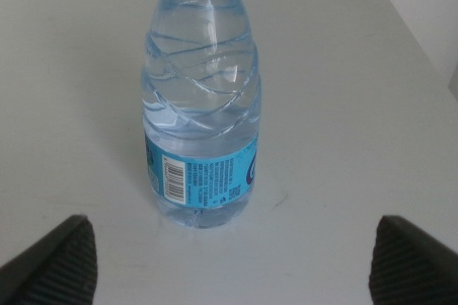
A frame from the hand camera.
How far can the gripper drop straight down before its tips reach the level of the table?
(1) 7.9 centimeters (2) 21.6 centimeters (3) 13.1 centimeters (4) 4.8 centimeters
(3)

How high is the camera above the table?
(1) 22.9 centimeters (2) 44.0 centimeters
(1)

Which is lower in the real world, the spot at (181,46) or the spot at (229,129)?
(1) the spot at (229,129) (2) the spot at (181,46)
(1)

